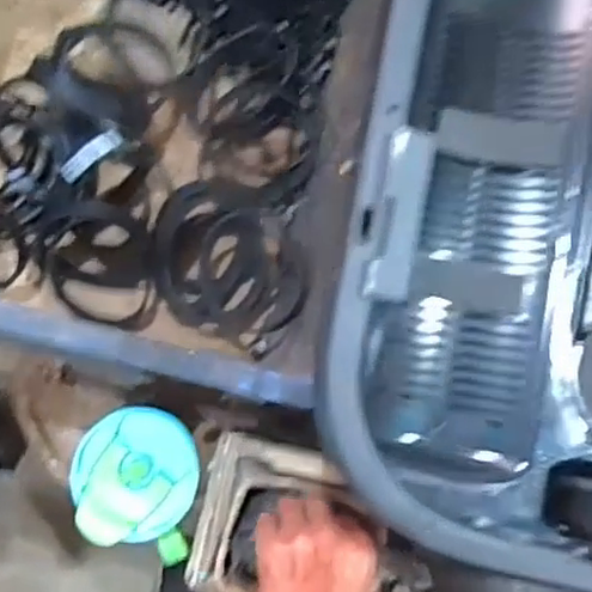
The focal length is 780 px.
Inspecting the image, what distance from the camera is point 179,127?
25.64 inches

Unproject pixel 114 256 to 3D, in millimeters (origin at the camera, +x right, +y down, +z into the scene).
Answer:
(-152, -33, 635)

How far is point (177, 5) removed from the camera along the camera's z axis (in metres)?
0.656

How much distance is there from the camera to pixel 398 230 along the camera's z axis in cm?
32.6

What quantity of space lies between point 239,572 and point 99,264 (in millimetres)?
265

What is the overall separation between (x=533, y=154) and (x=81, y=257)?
372 millimetres

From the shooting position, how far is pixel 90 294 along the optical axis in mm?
629

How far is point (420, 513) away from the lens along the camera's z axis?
12.60 inches

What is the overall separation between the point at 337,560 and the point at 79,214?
30.8 centimetres

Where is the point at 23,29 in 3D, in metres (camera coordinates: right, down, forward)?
(-0.226, -0.222, 0.618)

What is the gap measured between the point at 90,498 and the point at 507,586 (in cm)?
33.3

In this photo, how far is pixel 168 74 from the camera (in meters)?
0.635

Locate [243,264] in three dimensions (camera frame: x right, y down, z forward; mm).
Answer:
(-46, -26, 645)

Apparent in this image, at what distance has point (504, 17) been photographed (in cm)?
37.3

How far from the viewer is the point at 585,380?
0.373 metres

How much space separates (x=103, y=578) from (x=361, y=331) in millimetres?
949

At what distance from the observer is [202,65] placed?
2.146 feet
